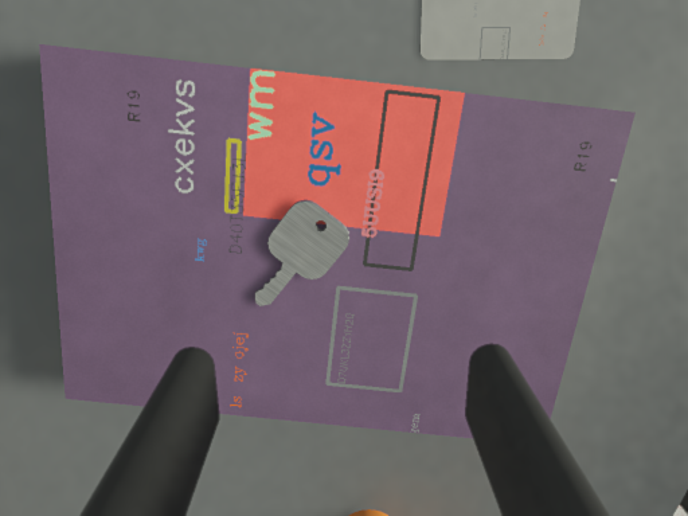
1. Please report the distance between the lens and the book near 383,161. Give it in cm. Digits only.
17.5
2. Estimate the camera's range to pixel 477,323. Give it in cm. Digits only.
19.4
3. Depth estimate for the key near 303,246, please. Give it in cm. Digits only.
18.1
4. Camera-to-pixel 264,251 range? Give it in cm. Digits only.
18.6
5. Between pixel 569,331 and the key near 303,246, what's the distance? Give it in cm. Digits only.
10.4
